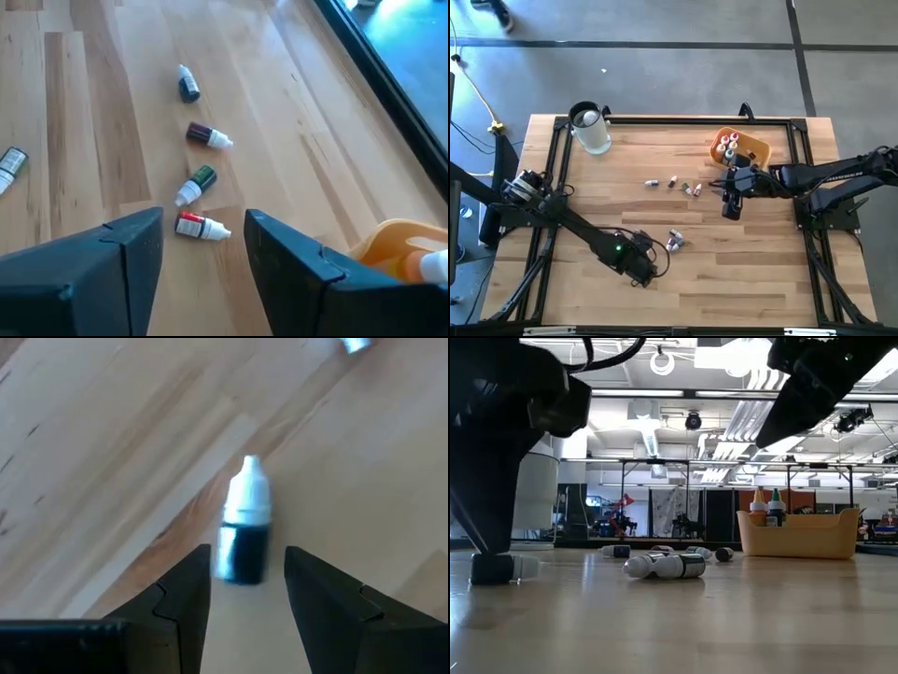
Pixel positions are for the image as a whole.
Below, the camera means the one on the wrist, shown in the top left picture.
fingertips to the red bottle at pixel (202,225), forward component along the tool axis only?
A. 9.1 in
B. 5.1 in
B. 5.1 in

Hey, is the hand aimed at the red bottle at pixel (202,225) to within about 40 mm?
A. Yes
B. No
B. No

